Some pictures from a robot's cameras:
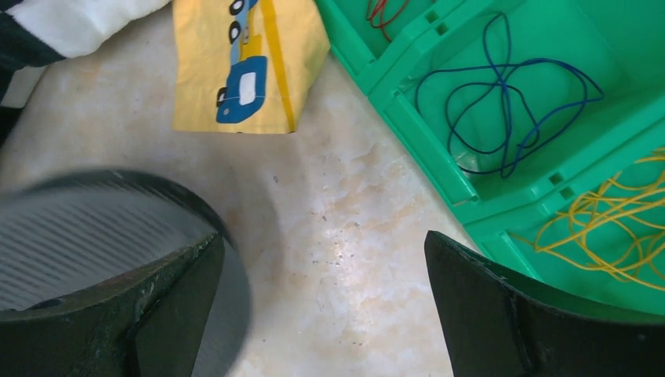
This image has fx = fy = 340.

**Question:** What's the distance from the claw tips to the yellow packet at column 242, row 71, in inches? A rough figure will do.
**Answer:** 7 in

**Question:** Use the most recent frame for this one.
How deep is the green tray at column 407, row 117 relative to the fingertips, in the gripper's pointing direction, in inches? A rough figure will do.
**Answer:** 5 in

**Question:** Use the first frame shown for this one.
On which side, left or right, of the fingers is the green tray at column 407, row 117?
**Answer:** right

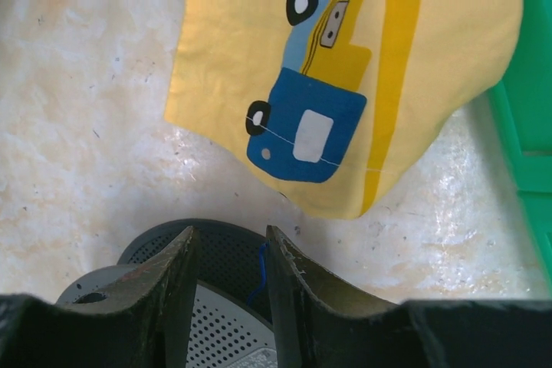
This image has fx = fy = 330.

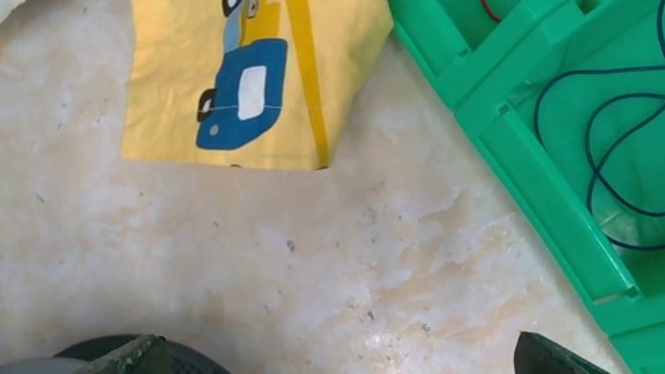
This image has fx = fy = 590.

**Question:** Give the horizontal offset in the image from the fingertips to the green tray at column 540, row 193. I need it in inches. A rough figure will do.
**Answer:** right: 3 in

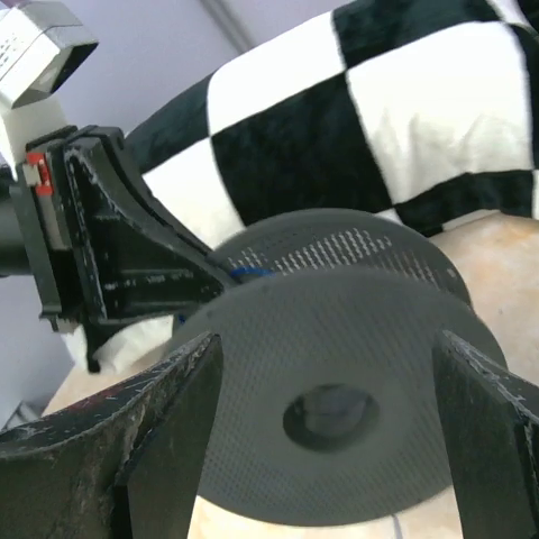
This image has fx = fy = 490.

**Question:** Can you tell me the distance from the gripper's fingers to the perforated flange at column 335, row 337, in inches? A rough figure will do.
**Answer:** 3 in

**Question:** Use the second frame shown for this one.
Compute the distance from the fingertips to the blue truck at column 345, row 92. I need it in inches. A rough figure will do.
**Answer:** 3 in

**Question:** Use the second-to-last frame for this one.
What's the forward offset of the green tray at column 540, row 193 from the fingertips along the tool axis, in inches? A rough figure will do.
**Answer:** 4 in

